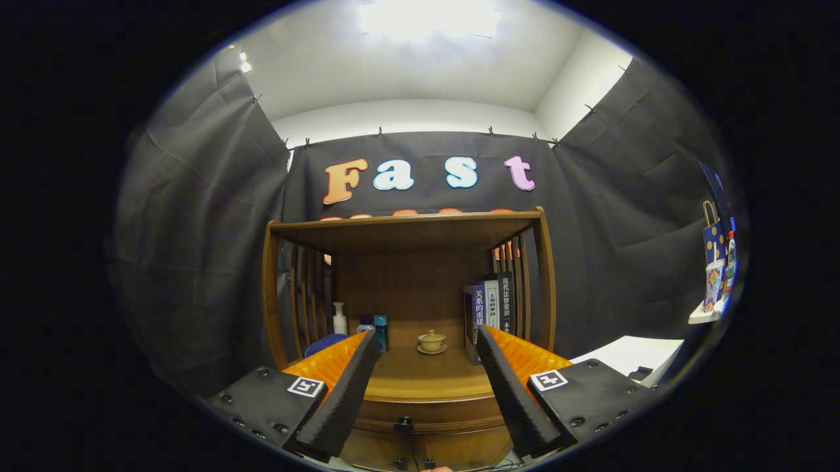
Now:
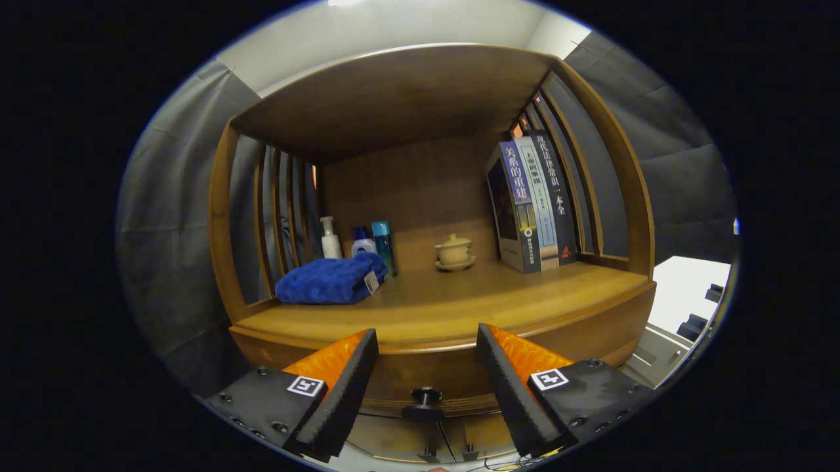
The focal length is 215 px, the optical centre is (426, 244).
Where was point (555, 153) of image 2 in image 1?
[514, 290]
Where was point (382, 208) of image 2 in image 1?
[382, 301]
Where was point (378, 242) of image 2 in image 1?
[377, 329]
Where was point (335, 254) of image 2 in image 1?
[343, 330]
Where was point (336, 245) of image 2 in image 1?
[344, 323]
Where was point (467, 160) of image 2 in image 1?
[453, 272]
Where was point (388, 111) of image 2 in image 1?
[398, 241]
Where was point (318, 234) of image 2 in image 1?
[330, 313]
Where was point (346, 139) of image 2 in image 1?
[361, 247]
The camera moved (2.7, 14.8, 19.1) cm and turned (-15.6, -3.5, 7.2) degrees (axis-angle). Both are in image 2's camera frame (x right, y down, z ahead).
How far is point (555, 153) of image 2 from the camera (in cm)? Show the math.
In image 1: (514, 290)
Lens distortion: too large to triangulate
Depth by eye ≈ 28.9 cm
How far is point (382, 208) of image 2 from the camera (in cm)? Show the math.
In image 1: (382, 301)
Lens distortion: too large to triangulate
Depth by eye ≈ 54.1 cm
